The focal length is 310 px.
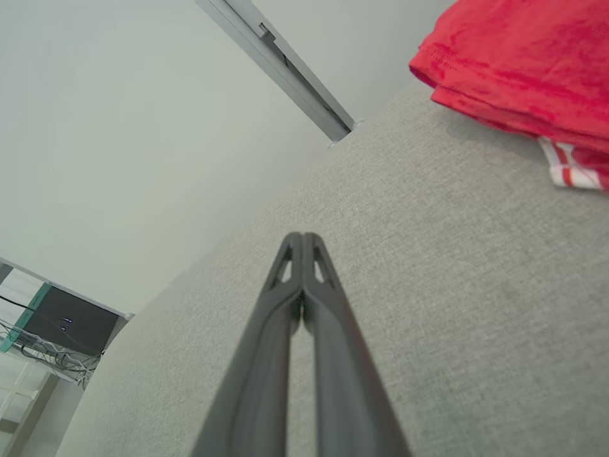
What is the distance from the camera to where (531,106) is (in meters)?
0.144

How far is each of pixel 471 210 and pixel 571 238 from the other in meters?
0.050

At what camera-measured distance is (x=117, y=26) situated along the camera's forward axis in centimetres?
53.5

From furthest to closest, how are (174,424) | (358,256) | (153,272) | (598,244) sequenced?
(153,272)
(174,424)
(358,256)
(598,244)

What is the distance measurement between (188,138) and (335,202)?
20.13 inches

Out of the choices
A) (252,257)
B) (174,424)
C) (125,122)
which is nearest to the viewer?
(174,424)

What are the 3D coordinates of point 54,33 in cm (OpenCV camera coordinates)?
(-45.5, -35.4, 53.9)

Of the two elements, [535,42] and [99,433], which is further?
[99,433]

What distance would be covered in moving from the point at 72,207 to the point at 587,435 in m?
0.979

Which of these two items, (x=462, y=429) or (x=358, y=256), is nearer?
(x=462, y=429)

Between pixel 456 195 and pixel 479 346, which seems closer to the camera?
pixel 479 346

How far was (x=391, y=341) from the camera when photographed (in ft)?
0.538

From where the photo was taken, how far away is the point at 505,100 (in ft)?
0.511

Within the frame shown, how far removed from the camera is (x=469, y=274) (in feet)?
0.505

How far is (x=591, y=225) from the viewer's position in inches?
5.03

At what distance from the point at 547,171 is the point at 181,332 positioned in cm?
36.8

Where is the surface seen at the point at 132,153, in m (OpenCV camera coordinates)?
(-0.388, -0.168, 0.693)

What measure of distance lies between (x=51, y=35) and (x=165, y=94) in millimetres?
215

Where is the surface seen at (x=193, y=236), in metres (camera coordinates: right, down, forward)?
(-0.305, 0.021, 0.856)

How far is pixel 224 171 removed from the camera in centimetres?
72.5

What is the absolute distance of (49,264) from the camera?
3.017 feet

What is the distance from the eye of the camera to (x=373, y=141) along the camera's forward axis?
1.014ft

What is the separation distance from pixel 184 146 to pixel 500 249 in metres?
0.672
